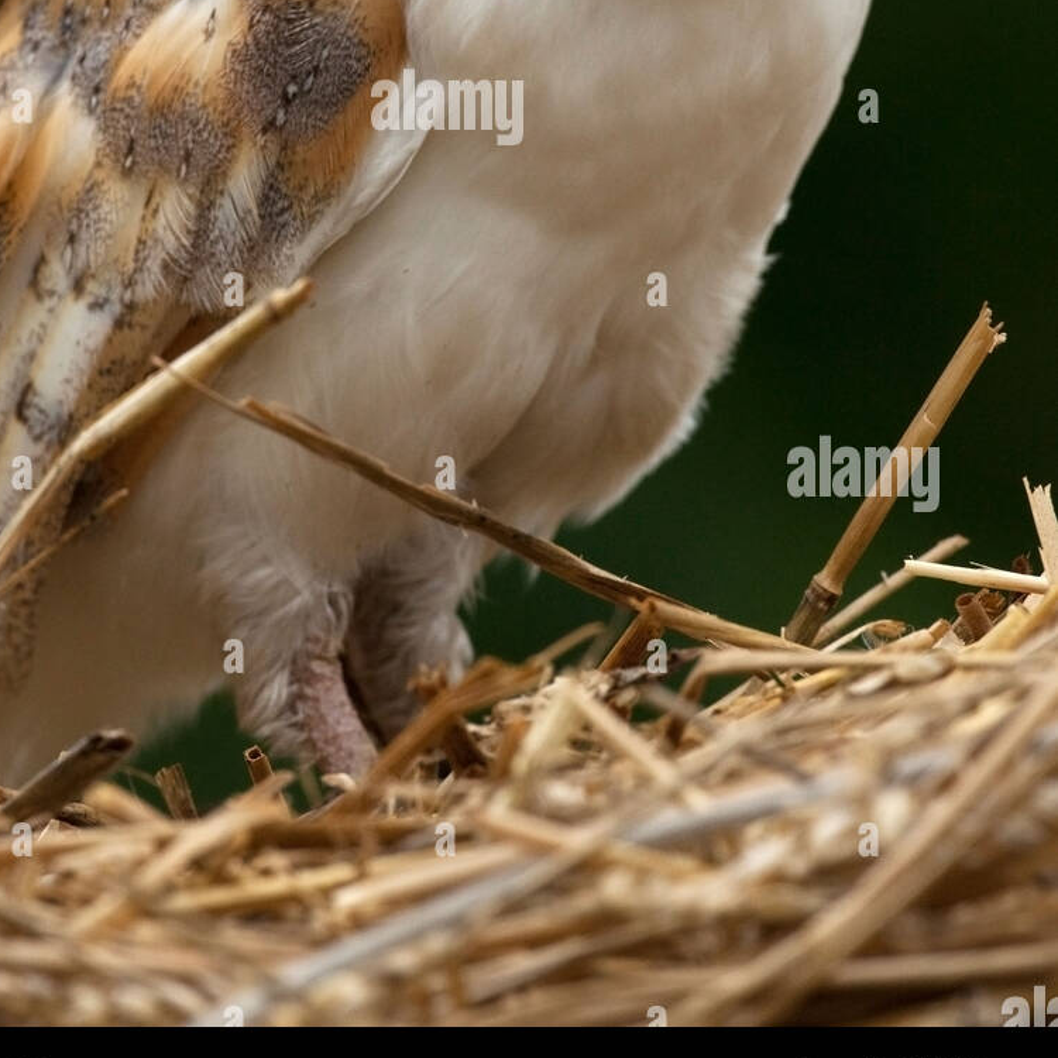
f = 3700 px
Judging from the image, the broken straw stem at (886, 480) is about 2.2 inches long.
